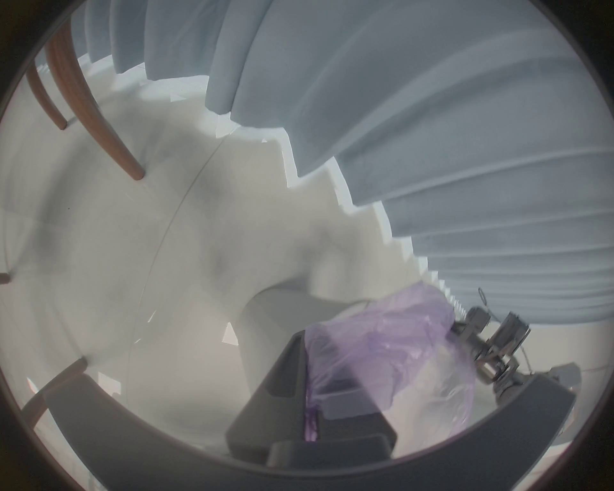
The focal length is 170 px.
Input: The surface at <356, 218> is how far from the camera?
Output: 49.9 centimeters.
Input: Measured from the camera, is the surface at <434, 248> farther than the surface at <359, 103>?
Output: Yes.
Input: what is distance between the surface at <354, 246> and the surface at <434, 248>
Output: 34.4 centimeters.
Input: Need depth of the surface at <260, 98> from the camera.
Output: 23.9 centimeters.
